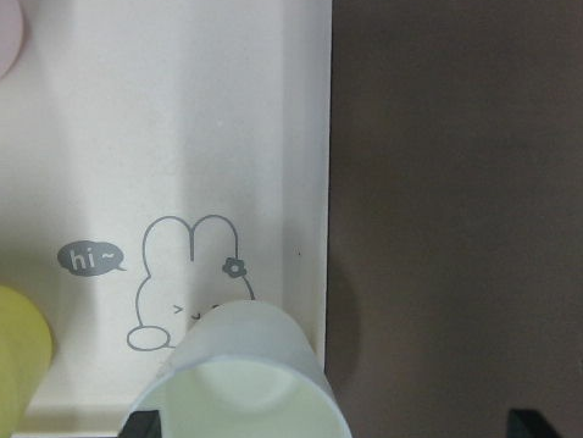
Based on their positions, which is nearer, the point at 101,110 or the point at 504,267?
the point at 101,110

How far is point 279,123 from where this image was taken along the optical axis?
0.24 metres

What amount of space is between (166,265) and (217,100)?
0.07m

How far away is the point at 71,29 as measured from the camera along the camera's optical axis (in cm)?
23.0

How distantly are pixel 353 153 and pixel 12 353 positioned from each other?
0.15 m

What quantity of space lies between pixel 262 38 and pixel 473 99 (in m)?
0.09

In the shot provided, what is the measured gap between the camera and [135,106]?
237mm

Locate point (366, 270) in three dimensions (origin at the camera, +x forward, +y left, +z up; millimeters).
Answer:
(257, -34, -23)

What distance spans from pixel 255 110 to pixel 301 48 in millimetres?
32

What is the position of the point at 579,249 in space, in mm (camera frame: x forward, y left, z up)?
(258, -132, -14)

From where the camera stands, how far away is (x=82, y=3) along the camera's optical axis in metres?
0.23

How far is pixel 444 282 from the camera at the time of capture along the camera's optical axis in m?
0.26

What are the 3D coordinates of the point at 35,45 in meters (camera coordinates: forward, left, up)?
(0.230, 0.104, 0.070)

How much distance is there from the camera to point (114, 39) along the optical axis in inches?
9.11

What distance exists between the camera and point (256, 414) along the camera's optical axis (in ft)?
0.87

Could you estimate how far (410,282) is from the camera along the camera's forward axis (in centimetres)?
25.9

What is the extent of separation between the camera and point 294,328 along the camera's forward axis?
235 millimetres

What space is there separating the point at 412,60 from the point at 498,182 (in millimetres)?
66

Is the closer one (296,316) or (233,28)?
(233,28)

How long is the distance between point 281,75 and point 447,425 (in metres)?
0.18
